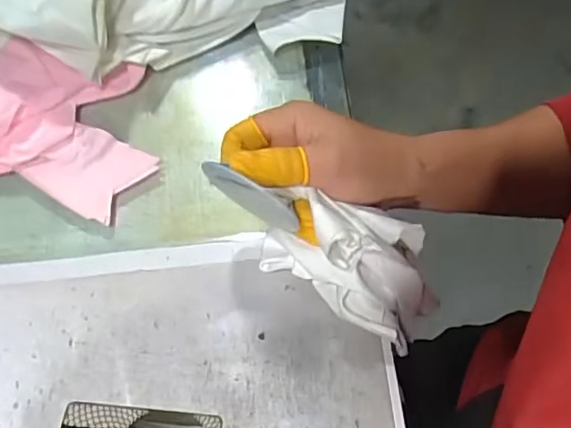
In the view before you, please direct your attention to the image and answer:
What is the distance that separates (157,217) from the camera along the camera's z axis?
37.2 centimetres

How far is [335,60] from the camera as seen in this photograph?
0.421 meters

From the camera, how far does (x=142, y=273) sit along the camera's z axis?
1.143ft

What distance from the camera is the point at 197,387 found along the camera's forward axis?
315 millimetres

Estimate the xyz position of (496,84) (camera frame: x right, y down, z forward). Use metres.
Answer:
(0.532, -0.322, 1.365)

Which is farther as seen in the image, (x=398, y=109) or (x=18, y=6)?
(x=398, y=109)

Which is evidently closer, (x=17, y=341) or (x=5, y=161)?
(x=17, y=341)

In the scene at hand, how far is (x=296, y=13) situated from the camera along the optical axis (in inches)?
17.10

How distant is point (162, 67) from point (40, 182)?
118mm

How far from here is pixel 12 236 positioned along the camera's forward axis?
1.220ft

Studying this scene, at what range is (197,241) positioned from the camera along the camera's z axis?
1.180 feet

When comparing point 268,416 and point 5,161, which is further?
point 5,161

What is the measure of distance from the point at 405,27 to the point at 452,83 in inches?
8.26

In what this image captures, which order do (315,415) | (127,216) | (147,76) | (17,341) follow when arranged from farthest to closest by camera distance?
(147,76), (127,216), (17,341), (315,415)

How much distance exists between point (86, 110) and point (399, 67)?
1.302 metres

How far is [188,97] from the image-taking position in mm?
416

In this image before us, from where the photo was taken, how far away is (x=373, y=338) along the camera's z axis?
0.317 meters

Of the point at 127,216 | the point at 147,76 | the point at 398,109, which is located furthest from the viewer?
the point at 398,109

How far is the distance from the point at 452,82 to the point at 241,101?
1.093 meters

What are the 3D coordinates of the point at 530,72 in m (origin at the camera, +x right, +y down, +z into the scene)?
(0.599, -0.345, 1.323)

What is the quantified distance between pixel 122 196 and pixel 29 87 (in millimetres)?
99

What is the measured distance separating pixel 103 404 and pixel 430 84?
48.76 inches

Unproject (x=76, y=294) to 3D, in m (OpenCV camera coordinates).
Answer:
(-0.123, 0.049, 0.344)
